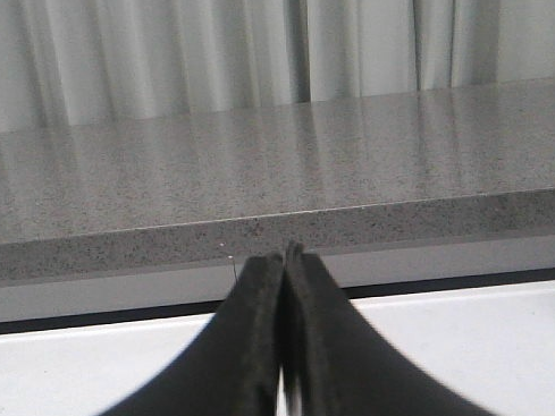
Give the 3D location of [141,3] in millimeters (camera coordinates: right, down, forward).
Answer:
(-252, -377, 1007)

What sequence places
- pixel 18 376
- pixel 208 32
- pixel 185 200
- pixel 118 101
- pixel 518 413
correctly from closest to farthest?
pixel 518 413 < pixel 18 376 < pixel 185 200 < pixel 208 32 < pixel 118 101

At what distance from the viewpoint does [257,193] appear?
58.6cm

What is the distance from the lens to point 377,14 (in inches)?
40.10

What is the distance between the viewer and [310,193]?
22.30 inches

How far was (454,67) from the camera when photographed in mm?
1062

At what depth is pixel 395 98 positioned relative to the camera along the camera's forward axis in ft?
3.319

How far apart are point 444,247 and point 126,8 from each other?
2.518ft

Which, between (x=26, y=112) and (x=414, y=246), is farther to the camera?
(x=26, y=112)

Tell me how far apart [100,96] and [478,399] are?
0.932 m

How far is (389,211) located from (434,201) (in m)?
0.041

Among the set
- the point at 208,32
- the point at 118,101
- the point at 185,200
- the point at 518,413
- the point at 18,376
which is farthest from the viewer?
the point at 118,101

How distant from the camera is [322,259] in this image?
0.533m

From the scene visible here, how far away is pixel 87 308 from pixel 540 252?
438 mm

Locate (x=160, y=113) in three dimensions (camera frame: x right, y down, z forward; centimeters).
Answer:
(-23.2, -18.7, 109.6)

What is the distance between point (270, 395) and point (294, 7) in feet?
3.389

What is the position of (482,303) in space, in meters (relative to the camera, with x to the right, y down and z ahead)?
(0.187, 0.086, 0.517)

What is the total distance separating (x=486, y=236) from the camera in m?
0.524

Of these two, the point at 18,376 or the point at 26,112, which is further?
the point at 26,112

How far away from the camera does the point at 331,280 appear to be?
0.108 m

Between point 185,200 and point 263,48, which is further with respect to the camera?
point 263,48

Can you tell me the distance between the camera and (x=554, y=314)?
0.486 m

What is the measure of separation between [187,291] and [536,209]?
1.100 feet
